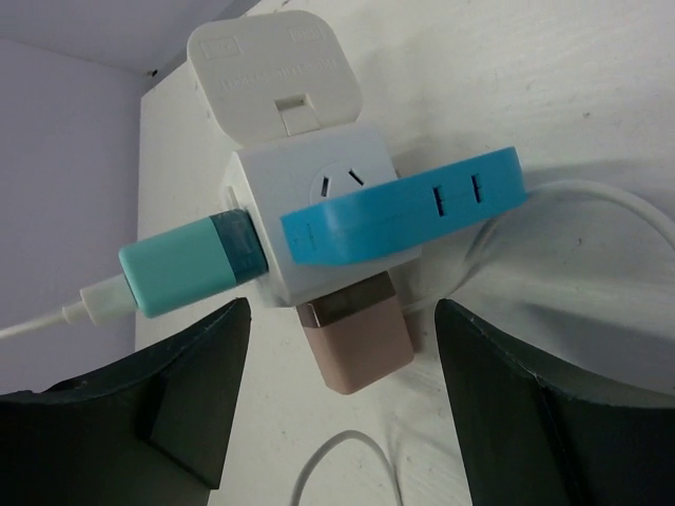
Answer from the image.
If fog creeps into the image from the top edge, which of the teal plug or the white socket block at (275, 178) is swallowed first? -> the white socket block
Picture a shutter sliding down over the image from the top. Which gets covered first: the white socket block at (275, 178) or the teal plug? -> the white socket block
